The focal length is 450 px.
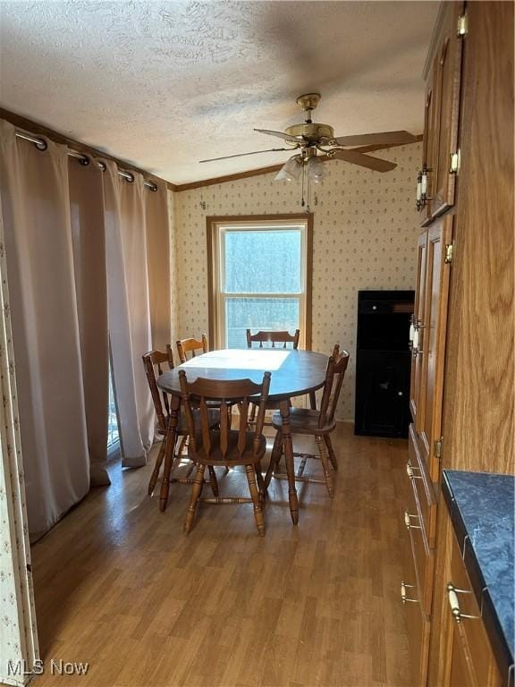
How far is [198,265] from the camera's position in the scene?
14.9ft

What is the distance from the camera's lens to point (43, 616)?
6.27 ft

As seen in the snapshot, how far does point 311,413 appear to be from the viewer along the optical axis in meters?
3.14

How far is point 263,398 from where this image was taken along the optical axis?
91.8 inches

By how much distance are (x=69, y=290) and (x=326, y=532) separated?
201 centimetres

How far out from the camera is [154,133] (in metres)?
2.84

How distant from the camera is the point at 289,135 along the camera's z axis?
2.42 meters

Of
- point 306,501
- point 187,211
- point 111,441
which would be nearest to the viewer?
point 306,501

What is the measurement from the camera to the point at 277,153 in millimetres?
3678

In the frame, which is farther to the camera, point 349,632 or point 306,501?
point 306,501

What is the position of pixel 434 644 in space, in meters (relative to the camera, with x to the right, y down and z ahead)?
(0.50, 0.85, 1.28)

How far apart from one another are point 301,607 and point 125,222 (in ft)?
8.93

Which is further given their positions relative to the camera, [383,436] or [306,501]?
[383,436]

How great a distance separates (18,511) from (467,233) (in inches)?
61.9

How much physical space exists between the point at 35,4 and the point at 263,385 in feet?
5.65

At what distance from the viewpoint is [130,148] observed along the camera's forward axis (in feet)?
10.1

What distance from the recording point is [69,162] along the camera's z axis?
2.78 m

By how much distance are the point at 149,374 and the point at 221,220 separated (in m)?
2.15

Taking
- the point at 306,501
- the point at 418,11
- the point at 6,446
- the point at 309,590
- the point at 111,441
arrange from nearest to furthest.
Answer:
the point at 6,446, the point at 418,11, the point at 309,590, the point at 306,501, the point at 111,441

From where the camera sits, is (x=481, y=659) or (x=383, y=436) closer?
(x=481, y=659)

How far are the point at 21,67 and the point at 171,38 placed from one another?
2.08 feet

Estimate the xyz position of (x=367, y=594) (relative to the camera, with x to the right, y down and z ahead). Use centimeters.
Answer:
(50, 113, 204)

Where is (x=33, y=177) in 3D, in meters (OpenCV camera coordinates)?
(-1.19, -0.88, 2.42)
